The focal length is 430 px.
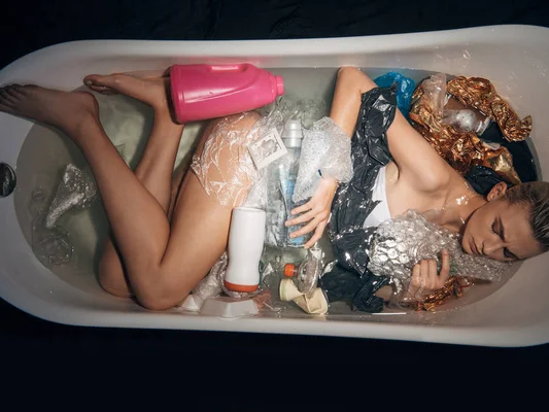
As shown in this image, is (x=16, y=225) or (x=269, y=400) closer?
(x=16, y=225)

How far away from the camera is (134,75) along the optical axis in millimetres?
1156

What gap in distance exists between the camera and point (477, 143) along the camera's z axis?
113 centimetres

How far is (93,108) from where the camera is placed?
111 centimetres

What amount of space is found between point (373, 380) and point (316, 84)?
0.94m

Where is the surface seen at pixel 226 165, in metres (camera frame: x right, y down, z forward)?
(-0.12, -0.10, 1.06)

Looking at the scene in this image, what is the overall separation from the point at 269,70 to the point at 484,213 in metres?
0.64

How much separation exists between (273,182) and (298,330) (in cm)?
37

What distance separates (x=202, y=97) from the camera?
1.01 metres

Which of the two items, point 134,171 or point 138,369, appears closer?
point 134,171

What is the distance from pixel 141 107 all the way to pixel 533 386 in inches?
59.6

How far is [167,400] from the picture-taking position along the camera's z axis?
1.39 metres

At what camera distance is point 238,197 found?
3.47 ft

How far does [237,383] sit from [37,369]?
662 millimetres

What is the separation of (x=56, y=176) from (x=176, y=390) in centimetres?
76

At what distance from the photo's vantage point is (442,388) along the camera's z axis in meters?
1.40

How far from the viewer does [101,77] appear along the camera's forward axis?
1.11 m

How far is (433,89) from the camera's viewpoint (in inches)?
44.7

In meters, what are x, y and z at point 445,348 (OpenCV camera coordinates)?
(0.56, 0.46, 1.41)

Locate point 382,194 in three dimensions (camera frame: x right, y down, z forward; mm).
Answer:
(278, -30, 1115)
